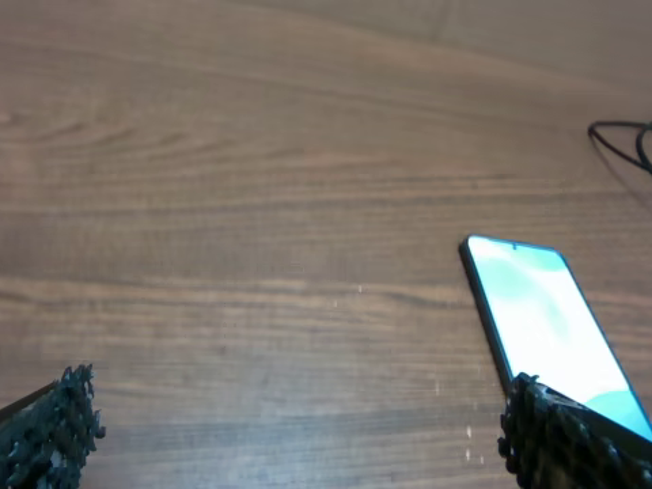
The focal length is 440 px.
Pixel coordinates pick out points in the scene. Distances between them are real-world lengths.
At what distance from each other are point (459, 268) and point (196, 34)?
304 millimetres

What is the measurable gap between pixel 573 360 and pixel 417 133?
0.22 m

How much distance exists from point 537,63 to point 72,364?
648 millimetres

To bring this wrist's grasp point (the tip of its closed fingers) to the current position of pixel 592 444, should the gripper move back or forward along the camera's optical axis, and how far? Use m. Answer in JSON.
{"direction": "back", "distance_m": 0.022}

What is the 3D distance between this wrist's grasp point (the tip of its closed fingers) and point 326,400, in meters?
0.11

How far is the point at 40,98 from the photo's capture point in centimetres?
27.4

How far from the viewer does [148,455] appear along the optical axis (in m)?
0.16

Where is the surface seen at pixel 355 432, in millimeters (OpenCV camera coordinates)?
(12, 82, 191)

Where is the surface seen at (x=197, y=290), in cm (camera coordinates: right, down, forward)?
(-6.3, 2.2, 21.4)

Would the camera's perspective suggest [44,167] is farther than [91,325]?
Yes

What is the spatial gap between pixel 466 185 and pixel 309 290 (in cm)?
17.9

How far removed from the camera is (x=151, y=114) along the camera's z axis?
29.5 centimetres

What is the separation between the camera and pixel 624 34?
0.60 m

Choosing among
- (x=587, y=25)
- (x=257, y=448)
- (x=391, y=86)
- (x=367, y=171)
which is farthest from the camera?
(x=587, y=25)

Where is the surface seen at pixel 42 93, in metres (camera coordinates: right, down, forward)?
(-0.185, -0.099, 0.277)

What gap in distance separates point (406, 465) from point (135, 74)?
1.025 ft

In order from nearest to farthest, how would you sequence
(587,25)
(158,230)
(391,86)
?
(158,230) → (391,86) → (587,25)

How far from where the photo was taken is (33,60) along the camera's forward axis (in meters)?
0.30

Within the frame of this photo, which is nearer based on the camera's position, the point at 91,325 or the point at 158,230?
the point at 91,325

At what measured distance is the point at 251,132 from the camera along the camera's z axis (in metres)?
0.31

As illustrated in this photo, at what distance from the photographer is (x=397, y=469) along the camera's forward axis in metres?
0.19

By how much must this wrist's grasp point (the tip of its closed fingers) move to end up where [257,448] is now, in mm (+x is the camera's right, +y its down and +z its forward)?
(-22, 48, 80)

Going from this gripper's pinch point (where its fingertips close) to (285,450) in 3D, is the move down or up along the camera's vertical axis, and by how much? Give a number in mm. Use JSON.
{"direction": "down", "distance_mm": 49}

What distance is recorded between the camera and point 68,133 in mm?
259

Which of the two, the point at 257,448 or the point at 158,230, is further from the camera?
the point at 158,230

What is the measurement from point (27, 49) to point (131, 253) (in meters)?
0.20

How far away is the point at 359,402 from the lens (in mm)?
201
